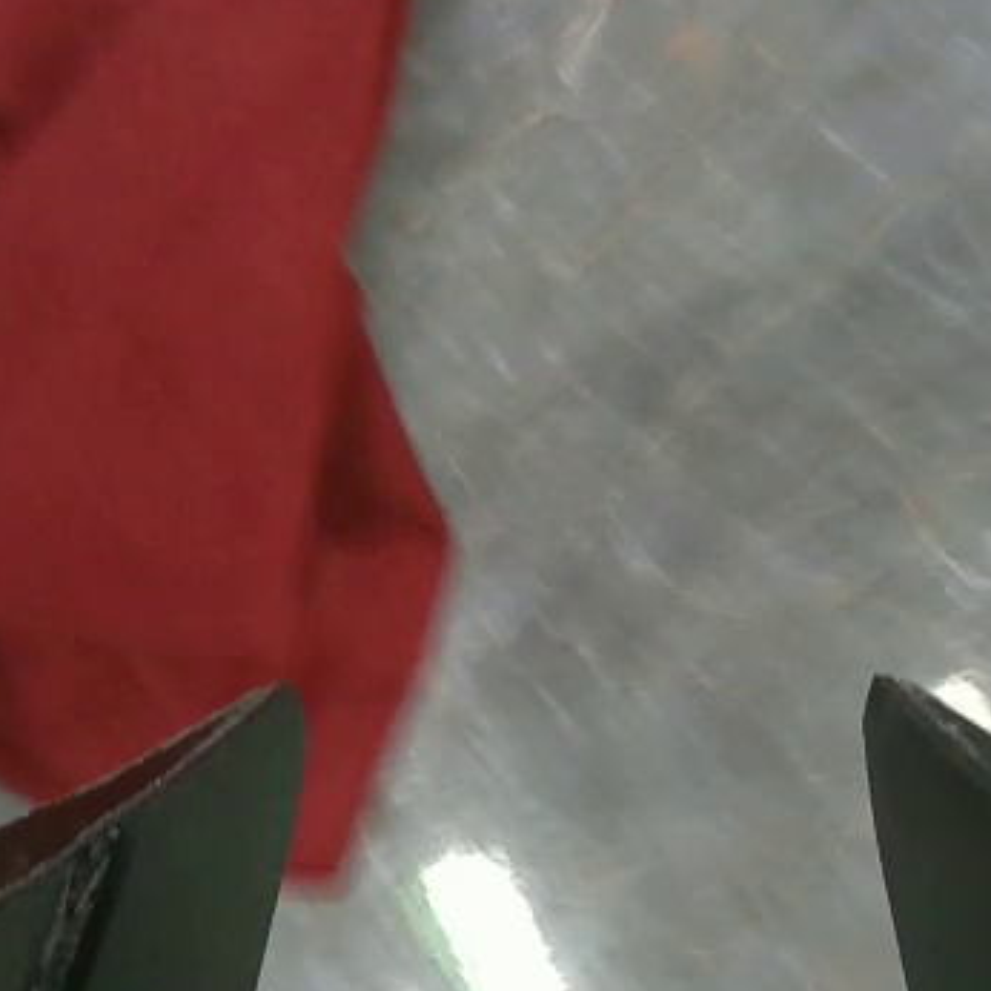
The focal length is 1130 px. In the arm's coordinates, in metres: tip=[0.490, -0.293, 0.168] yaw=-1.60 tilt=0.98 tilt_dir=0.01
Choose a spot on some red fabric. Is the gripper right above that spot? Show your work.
Red fabric: pixel (21, 141)
Going straight down, the gripper lands at: (618, 696)
Gap right in the picture ≈ -0.137 m
Gap up in the picture ≈ 0.129 m
Picture right, in the arm's axes = (cos(yaw), sin(yaw)) = (cos(-1.60), sin(-1.60)) = (-0.029, -1.000)
Picture up, in the arm's axes = (-sin(yaw), cos(yaw)) = (1.000, -0.029)
Move = gap right × picture right + gap up × picture up = -0.137 × (-0.029, -1.000) + 0.129 × (1.000, -0.029) = (0.133, 0.133) m
New position = tip + move = (0.490, -0.293) + (0.133, 0.133) = (0.623, -0.160) m
Distance to move = √(0.133² + 0.133²) = 0.188 m
Lined up (within 0.02 m)? 0.188 ≥ 0.02, so no
